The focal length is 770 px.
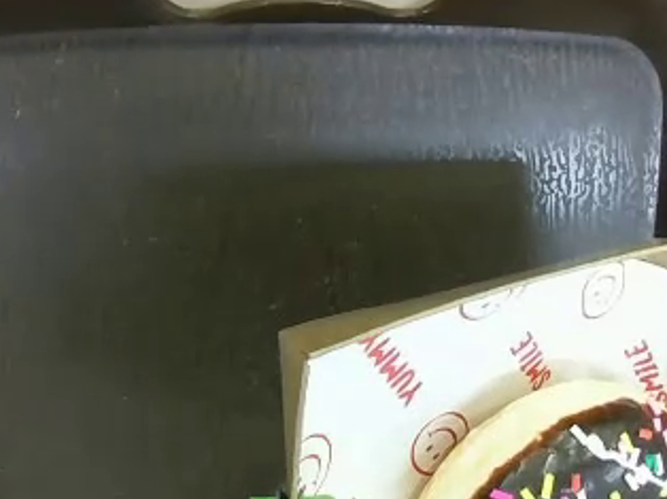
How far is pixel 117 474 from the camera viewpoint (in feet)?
0.856

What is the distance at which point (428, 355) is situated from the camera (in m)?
0.149

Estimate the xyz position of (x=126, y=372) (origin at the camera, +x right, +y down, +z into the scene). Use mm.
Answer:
(-70, 42, 253)

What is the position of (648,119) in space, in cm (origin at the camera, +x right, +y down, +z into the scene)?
(10.9, -4.6, 25.0)

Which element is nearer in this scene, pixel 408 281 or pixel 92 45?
pixel 92 45

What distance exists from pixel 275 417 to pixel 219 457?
25mm

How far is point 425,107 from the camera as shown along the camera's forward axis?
0.795 ft

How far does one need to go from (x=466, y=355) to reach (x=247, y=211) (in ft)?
0.369

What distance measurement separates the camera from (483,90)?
24.3 cm

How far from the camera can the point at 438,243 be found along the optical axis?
0.252 meters

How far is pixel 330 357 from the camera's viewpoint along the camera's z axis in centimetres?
14.1

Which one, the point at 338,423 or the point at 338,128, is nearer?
the point at 338,423

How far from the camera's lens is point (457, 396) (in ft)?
0.502

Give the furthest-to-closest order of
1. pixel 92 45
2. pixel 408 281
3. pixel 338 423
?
pixel 408 281
pixel 92 45
pixel 338 423

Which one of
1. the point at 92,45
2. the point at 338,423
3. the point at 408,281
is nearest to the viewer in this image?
the point at 338,423

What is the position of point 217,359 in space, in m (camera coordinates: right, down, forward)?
(-0.039, 0.037, 0.255)

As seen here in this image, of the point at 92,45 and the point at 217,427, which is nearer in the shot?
the point at 92,45

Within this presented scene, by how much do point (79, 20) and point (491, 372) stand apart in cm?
16.1

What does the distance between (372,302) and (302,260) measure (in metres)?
0.028

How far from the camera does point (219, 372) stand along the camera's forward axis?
0.256 meters

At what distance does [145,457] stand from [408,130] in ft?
0.475

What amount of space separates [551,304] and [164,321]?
138 millimetres

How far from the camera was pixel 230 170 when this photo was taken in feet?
0.790
